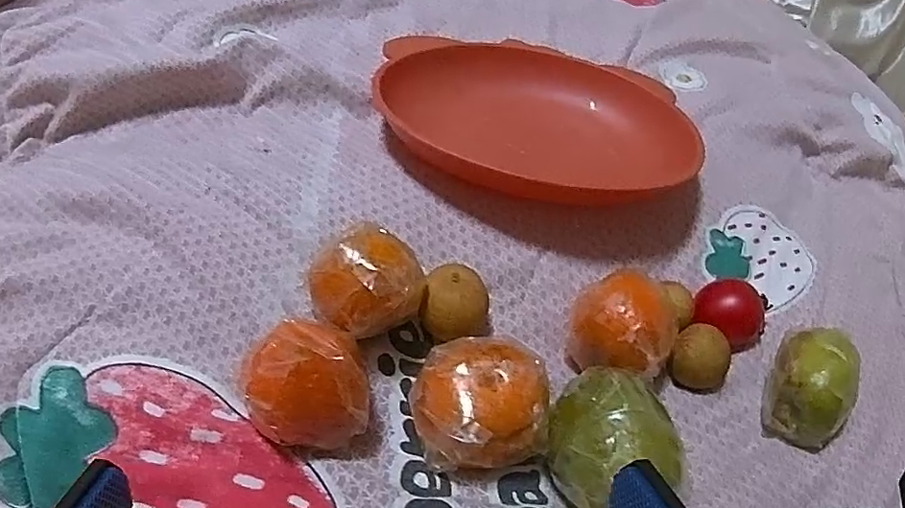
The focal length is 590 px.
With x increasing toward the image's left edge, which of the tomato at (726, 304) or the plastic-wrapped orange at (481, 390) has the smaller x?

the tomato

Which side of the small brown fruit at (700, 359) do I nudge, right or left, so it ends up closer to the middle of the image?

right

